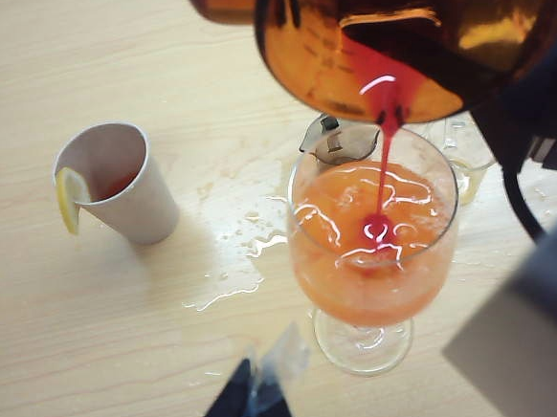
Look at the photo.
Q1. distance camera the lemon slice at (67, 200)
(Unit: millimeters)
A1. Depth: 299 mm.

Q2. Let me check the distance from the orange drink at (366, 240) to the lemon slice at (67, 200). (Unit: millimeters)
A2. Roughly 212 mm in a straight line.

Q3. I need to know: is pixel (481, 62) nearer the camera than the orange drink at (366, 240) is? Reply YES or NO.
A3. YES

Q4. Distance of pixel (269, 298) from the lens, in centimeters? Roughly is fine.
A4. The depth is 36 cm.

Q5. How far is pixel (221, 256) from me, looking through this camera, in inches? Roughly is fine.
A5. Approximately 15 in.

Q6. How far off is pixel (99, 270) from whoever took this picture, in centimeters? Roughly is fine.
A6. Depth: 40 cm.

